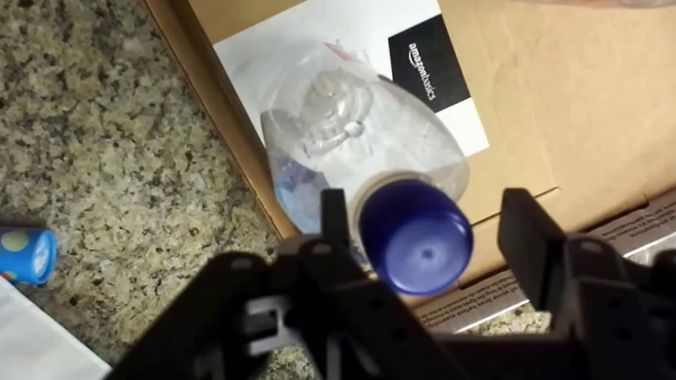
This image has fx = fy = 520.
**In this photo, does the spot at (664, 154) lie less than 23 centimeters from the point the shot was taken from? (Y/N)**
N

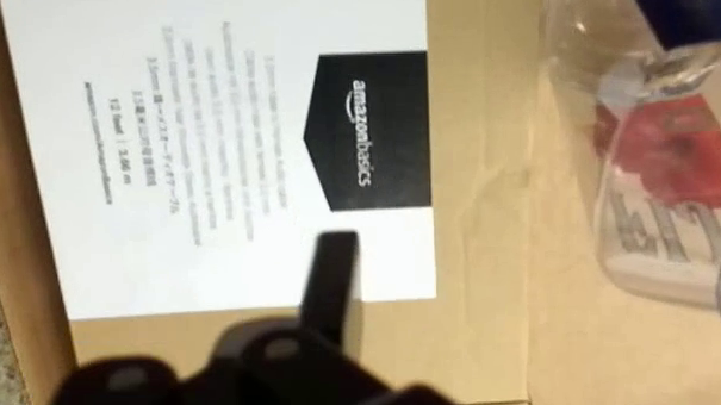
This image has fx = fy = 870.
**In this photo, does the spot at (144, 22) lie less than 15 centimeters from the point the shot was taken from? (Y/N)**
N

